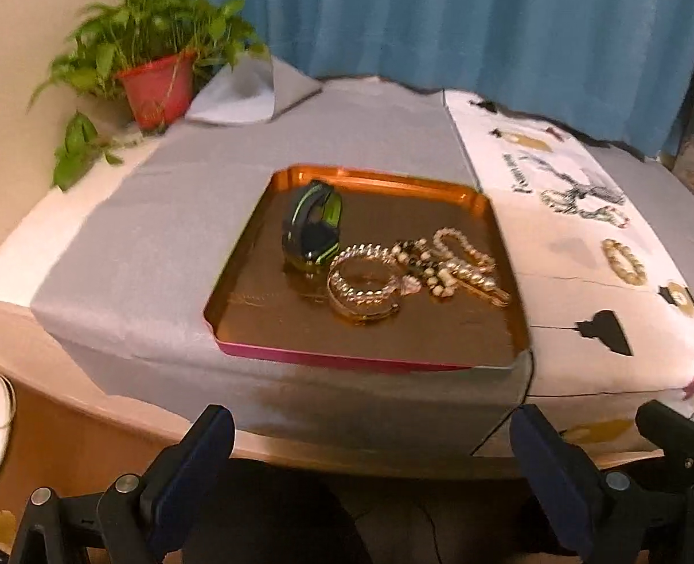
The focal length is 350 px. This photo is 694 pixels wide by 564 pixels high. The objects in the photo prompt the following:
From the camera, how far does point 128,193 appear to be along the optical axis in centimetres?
41.4

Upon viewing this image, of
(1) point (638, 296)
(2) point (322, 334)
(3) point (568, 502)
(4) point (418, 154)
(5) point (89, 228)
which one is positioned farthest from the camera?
(4) point (418, 154)

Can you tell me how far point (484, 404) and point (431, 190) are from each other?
0.841 ft

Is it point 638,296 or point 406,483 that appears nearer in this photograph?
point 638,296

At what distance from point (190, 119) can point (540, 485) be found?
2.278 ft

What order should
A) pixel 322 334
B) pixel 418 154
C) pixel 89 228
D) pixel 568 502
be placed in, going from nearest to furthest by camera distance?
pixel 568 502, pixel 322 334, pixel 89 228, pixel 418 154

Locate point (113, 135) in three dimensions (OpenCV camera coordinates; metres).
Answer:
(-0.492, -0.313, 0.576)

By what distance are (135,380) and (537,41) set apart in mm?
876

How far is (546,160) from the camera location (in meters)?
0.528

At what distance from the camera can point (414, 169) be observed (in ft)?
1.481

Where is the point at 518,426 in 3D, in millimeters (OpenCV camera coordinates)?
(56, 47, 98)

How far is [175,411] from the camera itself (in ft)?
1.231

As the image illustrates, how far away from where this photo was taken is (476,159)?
491mm

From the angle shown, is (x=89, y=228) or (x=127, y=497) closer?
(x=127, y=497)

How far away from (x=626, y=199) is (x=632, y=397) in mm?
406

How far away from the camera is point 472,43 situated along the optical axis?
0.614 meters

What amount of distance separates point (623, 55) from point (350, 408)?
839 mm

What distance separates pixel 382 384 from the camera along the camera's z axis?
25.4 cm

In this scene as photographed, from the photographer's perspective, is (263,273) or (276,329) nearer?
(276,329)

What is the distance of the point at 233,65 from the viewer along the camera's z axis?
49.3 centimetres

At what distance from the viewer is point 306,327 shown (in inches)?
10.81

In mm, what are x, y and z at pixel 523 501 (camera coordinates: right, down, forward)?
(386, 480, 596)

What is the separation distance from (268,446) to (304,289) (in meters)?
0.400
